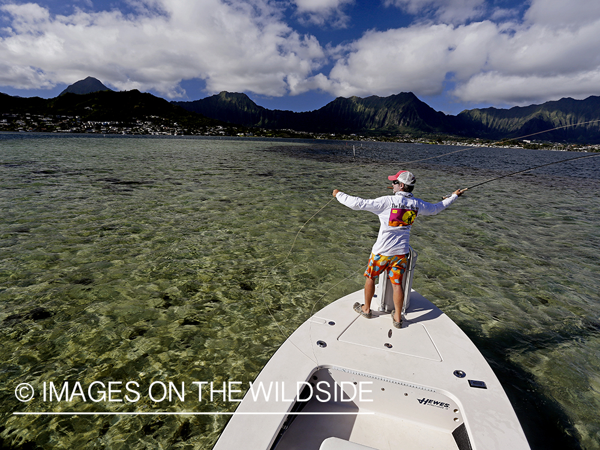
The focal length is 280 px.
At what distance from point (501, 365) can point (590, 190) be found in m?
38.1

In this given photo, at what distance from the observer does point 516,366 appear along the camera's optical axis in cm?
631

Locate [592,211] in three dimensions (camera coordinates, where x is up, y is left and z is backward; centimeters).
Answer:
(101, -2216, -2084)

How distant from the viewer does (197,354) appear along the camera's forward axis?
21.1ft

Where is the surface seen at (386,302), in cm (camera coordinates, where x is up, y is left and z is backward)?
(-170, -190, -610)

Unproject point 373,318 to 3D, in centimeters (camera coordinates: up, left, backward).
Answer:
(-194, -153, -581)

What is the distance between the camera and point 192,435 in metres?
4.78

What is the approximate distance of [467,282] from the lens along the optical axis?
9.87 metres

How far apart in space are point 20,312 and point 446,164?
66549 millimetres

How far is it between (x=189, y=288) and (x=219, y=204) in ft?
34.6

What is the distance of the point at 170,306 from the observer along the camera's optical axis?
806 centimetres

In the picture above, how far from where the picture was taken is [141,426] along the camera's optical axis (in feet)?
16.1

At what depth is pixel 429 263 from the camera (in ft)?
37.7

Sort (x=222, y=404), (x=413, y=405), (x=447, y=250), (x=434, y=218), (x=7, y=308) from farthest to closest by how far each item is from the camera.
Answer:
(x=434, y=218) > (x=447, y=250) > (x=7, y=308) > (x=222, y=404) > (x=413, y=405)

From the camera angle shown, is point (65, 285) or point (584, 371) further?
point (65, 285)

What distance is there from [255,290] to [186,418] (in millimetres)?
4322

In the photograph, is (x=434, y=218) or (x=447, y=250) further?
(x=434, y=218)

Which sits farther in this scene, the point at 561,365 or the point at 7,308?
the point at 7,308

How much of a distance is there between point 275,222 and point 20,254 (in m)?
10.4

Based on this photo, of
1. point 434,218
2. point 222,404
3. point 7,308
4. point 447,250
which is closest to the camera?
point 222,404

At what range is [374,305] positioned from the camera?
246 inches

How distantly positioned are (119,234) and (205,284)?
6.34 metres

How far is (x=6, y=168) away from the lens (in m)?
29.4
